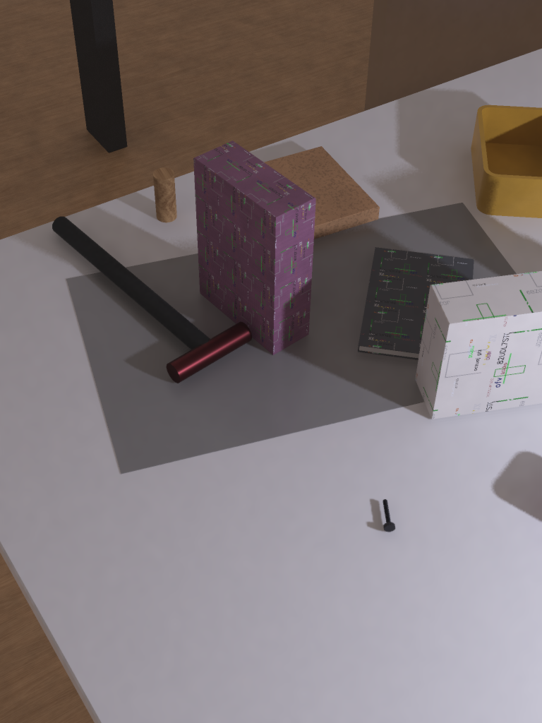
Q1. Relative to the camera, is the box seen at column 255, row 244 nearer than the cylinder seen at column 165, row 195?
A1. Yes.

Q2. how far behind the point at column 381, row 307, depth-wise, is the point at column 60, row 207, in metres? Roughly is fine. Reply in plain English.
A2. The offset in depth of the point at column 60, row 207 relative to the point at column 381, row 307 is 1.3 m.

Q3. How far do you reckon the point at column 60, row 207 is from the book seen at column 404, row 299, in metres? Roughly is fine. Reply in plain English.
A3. As the crow flies, the point at column 60, row 207 to the book seen at column 404, row 299 is 1.5 m.

